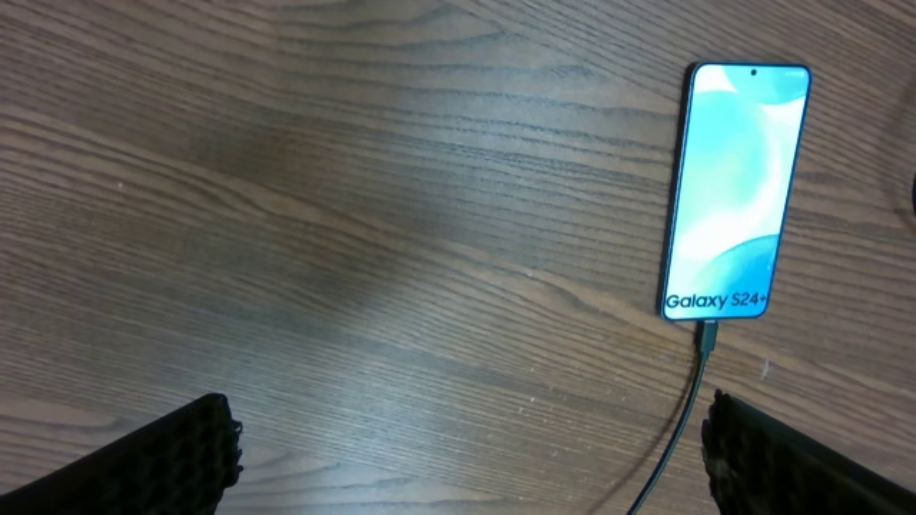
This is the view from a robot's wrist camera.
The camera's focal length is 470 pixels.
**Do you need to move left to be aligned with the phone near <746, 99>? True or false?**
false

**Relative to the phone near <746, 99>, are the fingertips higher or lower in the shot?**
lower

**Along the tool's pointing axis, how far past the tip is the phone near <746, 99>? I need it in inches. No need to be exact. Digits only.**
8

